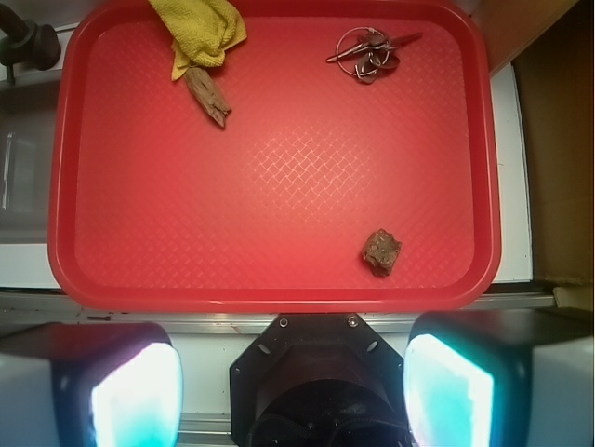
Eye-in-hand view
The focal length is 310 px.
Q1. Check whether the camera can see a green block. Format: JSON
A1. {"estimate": false}

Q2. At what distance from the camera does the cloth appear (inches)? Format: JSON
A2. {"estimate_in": 10.4}

